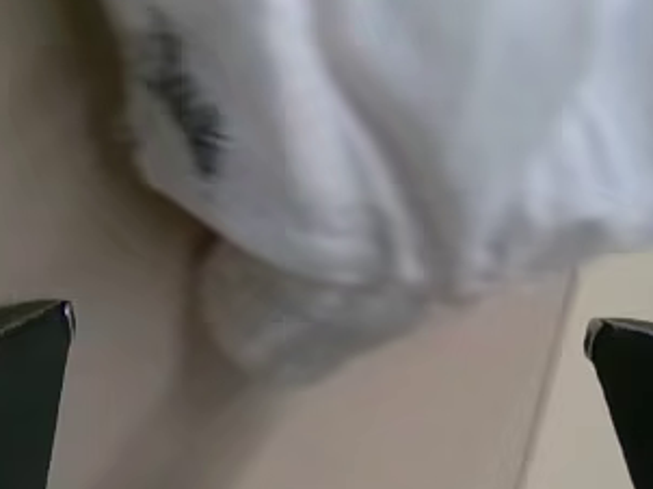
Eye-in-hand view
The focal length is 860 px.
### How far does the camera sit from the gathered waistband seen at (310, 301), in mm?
99 mm

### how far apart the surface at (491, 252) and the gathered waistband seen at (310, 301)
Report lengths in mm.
22 mm

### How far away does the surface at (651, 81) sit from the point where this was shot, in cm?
10.7 cm

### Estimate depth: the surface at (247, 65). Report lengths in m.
0.077 m

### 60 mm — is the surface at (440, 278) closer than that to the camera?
no

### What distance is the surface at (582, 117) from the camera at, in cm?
10.0 cm

